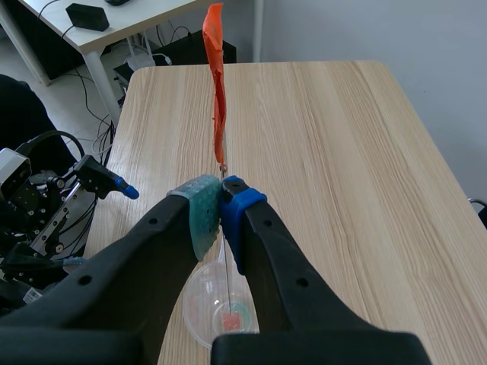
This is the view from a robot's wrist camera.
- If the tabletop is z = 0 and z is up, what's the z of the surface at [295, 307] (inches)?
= 13.5
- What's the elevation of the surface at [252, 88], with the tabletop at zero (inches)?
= 0.0
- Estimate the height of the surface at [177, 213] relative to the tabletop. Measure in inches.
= 12.7
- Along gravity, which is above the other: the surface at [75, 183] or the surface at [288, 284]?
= surface at [288, 284]
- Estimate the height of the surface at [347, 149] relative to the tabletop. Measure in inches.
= 0.0
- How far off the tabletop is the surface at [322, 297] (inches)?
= 13.4
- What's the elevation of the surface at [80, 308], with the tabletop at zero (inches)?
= 13.6
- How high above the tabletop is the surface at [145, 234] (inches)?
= 13.0
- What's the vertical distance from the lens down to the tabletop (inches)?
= 16.0
